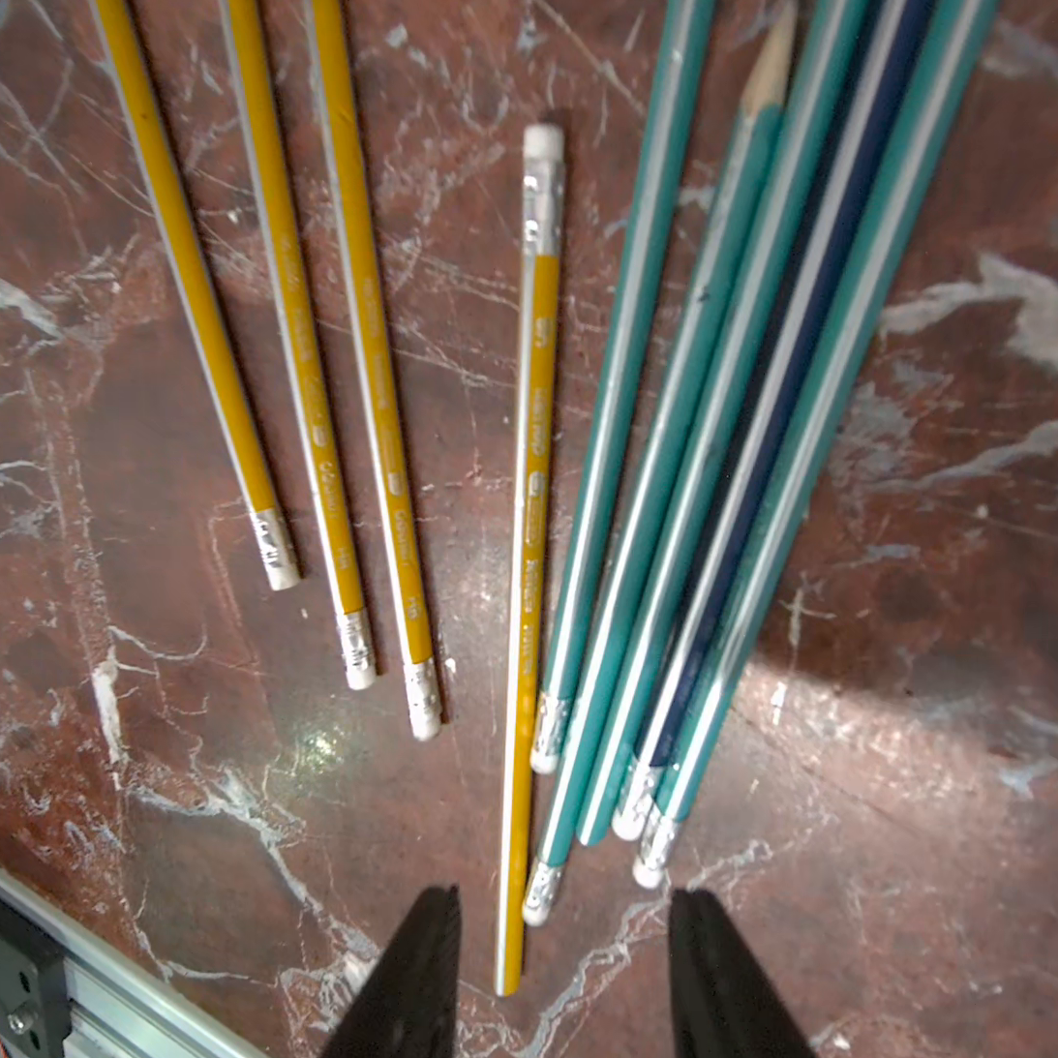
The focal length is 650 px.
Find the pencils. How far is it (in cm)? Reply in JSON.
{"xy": [533, 409], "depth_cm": 12.6}
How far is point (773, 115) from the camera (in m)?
0.10
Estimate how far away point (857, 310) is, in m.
0.10
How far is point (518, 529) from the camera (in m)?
0.14
